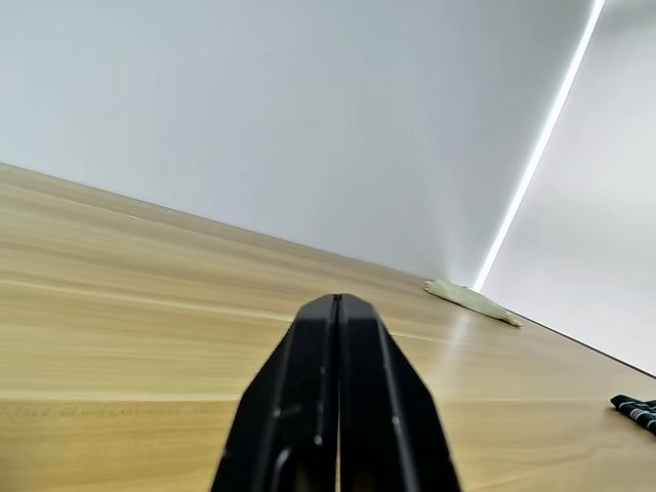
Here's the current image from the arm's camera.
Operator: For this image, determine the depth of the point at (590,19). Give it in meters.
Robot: 0.821 meters or so.
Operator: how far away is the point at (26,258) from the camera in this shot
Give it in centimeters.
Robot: It's about 25.8 centimeters away.
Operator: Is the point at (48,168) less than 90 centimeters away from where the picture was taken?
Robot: yes
